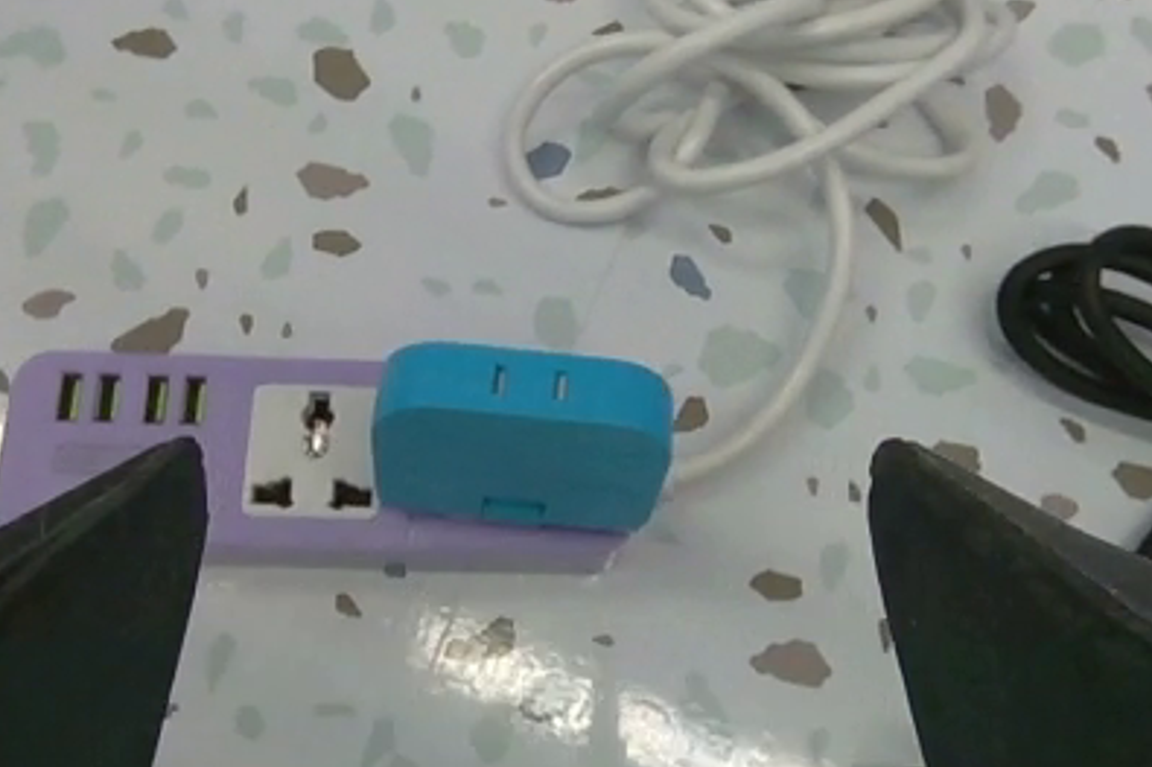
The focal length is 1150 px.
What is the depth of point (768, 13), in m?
0.292
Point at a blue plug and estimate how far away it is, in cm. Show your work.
Position in the image: (523, 441)
Opposite edges: (371, 424), (671, 449)
Span in pixels = sqrt((671 - 371)^2 + (449 - 424)^2) = 301 px
Actual span: about 6.3 cm
Depth = focal length * actual span / span in pixels = 1150 * 6.3 / 301 = 24.1 cm
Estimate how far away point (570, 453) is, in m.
0.245
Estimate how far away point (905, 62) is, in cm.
31.9
